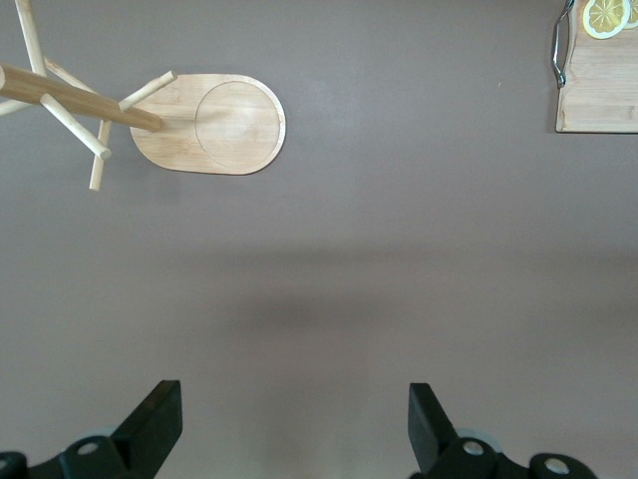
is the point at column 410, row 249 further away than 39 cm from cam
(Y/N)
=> Y
